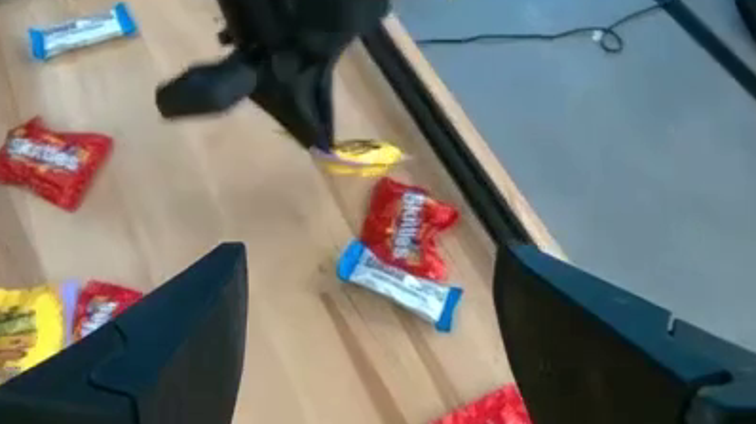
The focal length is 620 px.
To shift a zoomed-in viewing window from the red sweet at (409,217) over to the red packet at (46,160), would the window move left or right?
Left.
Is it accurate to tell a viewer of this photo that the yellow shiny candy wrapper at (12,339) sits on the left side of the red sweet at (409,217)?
Yes.
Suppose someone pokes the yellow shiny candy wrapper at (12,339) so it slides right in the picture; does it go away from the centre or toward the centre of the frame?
Toward the centre.
